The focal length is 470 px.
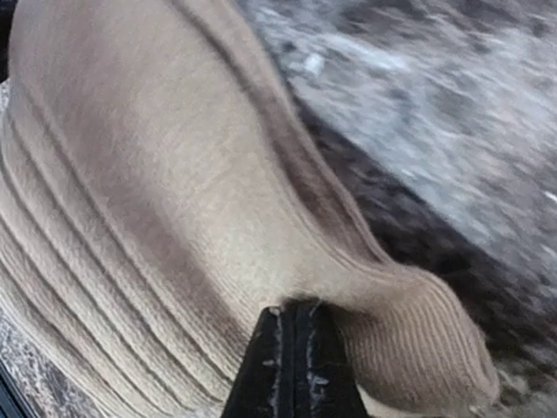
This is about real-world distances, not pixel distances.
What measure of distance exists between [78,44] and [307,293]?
88 mm

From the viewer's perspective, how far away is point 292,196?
90 millimetres

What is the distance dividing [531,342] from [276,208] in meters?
0.054

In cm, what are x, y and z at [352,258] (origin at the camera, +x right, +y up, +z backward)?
(1.4, -0.9, -8.5)

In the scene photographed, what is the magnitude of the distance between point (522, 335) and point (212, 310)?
0.066 m

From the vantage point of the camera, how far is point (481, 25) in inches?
2.72

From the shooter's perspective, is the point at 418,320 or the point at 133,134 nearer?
the point at 418,320

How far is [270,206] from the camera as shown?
0.093 metres

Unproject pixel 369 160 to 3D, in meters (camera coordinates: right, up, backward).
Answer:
(0.017, 0.009, -0.084)

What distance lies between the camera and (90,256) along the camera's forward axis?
0.123 metres

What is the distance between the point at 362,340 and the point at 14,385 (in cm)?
19.7

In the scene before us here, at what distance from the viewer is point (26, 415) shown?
7.70 inches

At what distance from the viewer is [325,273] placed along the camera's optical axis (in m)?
0.088

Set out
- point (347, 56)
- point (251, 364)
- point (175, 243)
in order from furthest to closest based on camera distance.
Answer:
point (175, 243) > point (347, 56) > point (251, 364)

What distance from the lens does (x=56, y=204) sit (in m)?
0.127

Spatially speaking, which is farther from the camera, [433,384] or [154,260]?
[154,260]

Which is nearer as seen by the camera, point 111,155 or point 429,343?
point 429,343

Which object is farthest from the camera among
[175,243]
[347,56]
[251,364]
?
[175,243]

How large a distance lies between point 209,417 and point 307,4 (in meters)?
0.105

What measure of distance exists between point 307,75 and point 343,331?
5.0 cm

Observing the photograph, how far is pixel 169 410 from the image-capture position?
0.407ft

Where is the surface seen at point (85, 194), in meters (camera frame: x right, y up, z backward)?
(-0.053, 0.003, -0.121)

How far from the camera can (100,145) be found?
0.116 m
